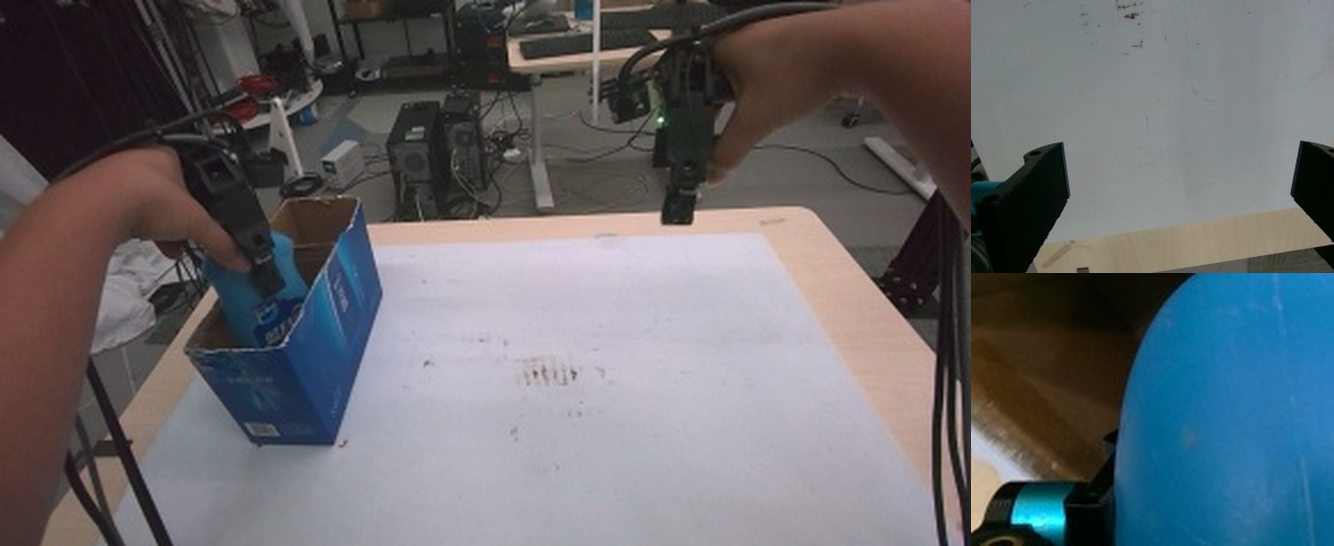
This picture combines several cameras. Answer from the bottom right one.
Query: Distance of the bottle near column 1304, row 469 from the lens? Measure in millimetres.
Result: 65 millimetres
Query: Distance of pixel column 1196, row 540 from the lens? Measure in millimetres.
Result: 67 millimetres
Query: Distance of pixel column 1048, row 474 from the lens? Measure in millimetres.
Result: 108 millimetres
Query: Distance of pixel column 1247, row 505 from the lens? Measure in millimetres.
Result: 66 millimetres
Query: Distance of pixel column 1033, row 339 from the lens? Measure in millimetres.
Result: 169 millimetres
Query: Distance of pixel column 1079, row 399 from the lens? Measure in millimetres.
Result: 165 millimetres
